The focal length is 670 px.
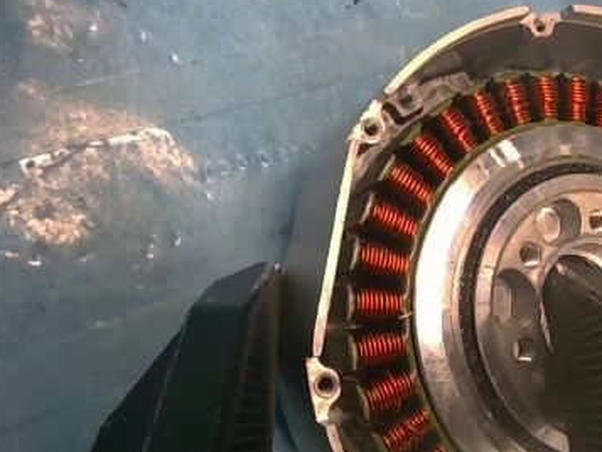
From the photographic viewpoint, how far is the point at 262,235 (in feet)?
0.376

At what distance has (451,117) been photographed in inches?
4.03

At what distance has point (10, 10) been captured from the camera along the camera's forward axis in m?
0.104

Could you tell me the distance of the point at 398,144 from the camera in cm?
10.2

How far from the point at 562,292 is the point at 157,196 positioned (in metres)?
0.065

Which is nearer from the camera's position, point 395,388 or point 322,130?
point 395,388

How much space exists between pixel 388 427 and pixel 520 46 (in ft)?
0.220

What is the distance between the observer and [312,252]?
9.8 cm

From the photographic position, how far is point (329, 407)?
3.61 inches

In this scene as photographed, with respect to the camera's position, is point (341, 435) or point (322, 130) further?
point (322, 130)

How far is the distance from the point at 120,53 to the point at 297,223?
0.132 feet

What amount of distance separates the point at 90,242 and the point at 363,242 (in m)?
0.042

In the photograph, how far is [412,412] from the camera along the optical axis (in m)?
0.098

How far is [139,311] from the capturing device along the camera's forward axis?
106 millimetres

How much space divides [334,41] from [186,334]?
2.64 inches

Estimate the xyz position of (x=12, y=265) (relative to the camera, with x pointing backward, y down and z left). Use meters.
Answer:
(-0.100, 0.006, 0.042)

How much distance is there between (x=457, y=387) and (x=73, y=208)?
64 mm

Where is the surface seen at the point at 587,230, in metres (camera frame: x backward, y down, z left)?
(-0.107, 0.001, -0.047)

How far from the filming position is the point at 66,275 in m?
0.103

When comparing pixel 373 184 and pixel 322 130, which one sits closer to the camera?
pixel 373 184

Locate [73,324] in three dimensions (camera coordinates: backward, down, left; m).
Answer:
(-0.102, 0.015, 0.034)
